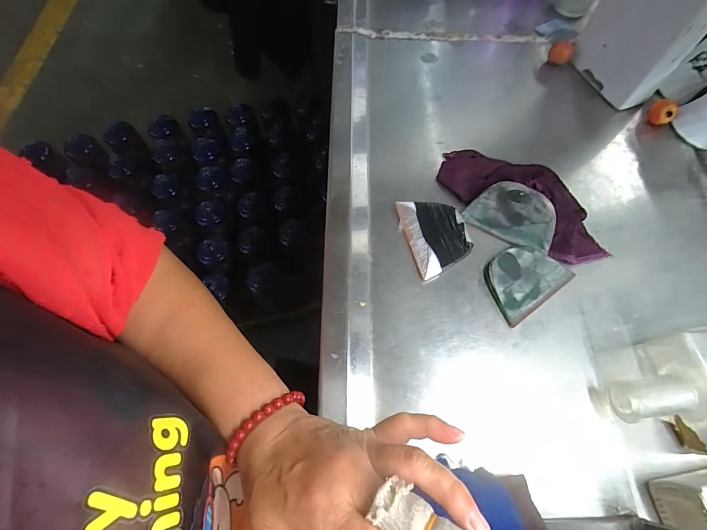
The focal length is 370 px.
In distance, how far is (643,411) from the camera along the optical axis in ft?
0.91

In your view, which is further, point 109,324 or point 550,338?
point 550,338

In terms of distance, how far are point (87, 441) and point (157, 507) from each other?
0.05m

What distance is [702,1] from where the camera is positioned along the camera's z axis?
13.79 inches

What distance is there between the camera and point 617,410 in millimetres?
291

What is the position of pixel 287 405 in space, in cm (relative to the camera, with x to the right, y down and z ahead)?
(-4.6, 9.9, 26.2)

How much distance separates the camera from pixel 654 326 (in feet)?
1.12

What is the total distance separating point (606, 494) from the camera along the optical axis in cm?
28.3

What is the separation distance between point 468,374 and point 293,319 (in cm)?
69.0

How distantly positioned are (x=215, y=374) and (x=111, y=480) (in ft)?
0.32

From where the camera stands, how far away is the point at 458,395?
0.31 meters

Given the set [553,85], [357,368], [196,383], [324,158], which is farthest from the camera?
[324,158]

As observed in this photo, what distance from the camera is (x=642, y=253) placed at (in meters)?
0.37

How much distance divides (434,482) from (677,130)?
0.50 meters

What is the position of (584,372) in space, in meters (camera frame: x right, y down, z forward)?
(0.198, 0.093, 0.321)

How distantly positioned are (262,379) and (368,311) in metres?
0.11

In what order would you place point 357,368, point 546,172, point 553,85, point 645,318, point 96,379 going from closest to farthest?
point 96,379 → point 357,368 → point 645,318 → point 546,172 → point 553,85

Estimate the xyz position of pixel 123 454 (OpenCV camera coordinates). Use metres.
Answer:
(-0.110, 0.091, 0.179)

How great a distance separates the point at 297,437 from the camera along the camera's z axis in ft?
0.78

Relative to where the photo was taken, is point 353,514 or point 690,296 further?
point 690,296

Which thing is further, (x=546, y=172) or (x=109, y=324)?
(x=546, y=172)

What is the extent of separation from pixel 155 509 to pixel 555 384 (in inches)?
11.79

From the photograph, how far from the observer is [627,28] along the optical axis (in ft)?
1.38
